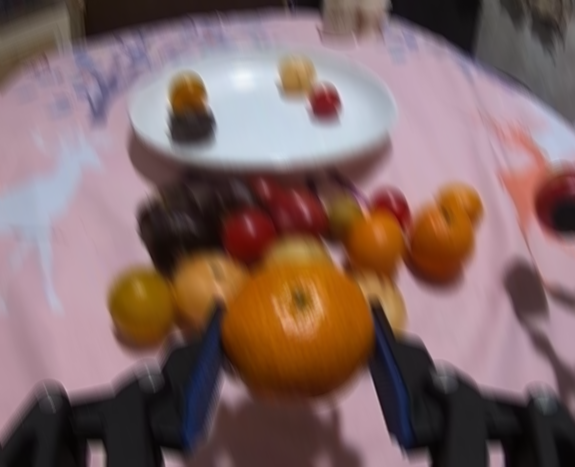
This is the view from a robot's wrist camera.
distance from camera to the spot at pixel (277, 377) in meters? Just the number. 0.087
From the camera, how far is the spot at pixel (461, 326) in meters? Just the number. 0.187
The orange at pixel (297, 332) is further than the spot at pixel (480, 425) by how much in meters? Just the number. 0.033
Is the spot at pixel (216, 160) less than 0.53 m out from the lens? yes
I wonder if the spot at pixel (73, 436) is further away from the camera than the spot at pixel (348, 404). no
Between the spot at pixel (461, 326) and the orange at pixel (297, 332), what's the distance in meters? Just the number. 0.144
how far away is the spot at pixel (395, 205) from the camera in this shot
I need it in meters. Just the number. 0.225
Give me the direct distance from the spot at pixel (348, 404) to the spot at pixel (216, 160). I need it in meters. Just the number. 0.171
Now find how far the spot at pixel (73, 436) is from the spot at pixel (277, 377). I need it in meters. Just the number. 0.055
